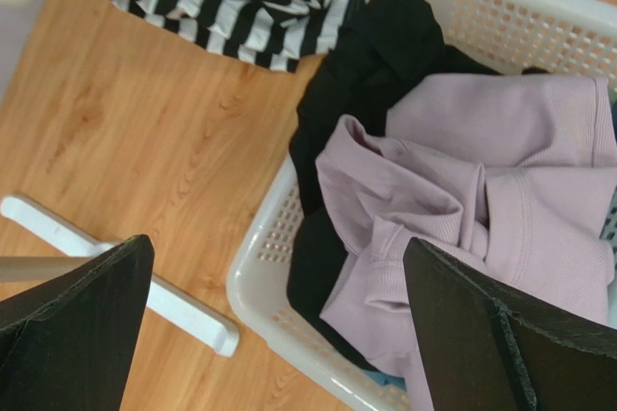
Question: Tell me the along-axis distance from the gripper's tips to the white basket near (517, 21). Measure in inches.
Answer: That'd be 10.5 inches.

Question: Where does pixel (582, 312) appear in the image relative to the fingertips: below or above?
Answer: Pixel (582, 312) appears below the fingertips in the image.

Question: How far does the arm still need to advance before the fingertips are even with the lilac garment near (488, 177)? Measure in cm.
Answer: Close to 11.6 centimetres.

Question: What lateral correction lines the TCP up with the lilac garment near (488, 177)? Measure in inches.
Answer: About 5.2 inches right.

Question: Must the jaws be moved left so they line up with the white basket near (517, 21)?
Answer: no

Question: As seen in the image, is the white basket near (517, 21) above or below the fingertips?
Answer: The white basket near (517, 21) appears above the fingertips in the image.

